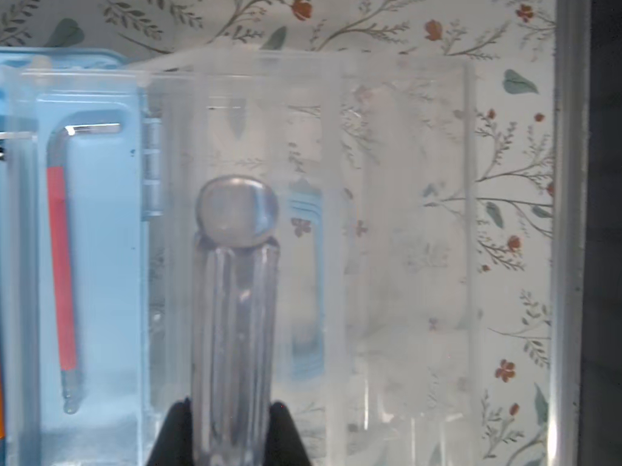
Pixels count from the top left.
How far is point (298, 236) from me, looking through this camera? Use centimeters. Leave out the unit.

31

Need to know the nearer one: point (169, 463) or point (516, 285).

point (169, 463)

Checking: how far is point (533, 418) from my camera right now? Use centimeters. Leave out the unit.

38

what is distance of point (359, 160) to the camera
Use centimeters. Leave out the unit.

32

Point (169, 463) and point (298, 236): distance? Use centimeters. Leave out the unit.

24

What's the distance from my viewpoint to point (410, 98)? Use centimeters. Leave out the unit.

33

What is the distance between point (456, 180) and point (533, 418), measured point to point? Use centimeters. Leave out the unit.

19

